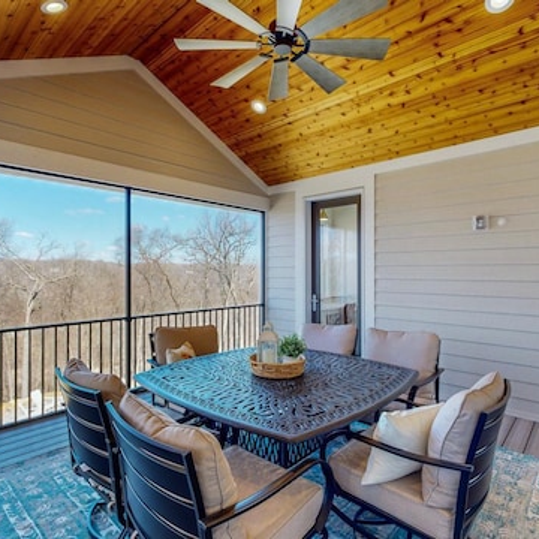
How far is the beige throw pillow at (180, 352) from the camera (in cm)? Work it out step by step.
Edges: (166, 359), (195, 351)
Actual size ~ 24.5 cm
Apparent size = sqrt((195 - 166)**2 + (359 - 351)**2) = 30 px
Focal length ~ 390 px
Distance = focal length * actual size / apparent size = 390 * 24.5 / 30 = 318.5 cm
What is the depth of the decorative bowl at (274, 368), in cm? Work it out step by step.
Edges: (250, 366), (305, 369)
Actual size ~ 34.7 cm
Apparent size = sqrt((305 - 250)**2 + (369 - 366)**2) = 55 px
Distance = focal length * actual size / apparent size = 390 * 34.7 / 55 = 246.1 cm
